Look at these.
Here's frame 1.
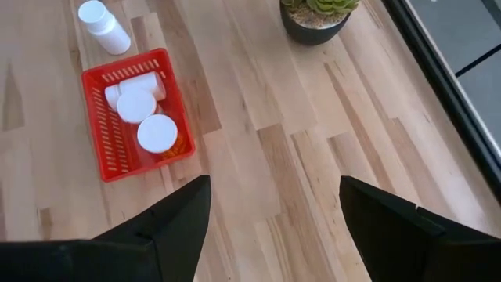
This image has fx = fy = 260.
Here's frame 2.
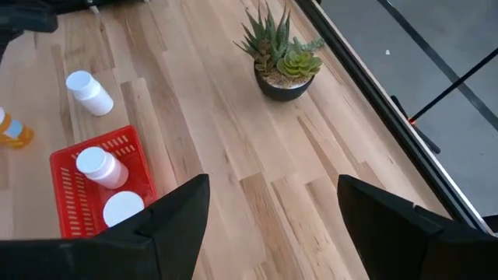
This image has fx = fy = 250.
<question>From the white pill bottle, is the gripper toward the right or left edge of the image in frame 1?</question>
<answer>Right</answer>
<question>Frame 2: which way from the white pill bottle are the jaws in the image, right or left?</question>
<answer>Right</answer>
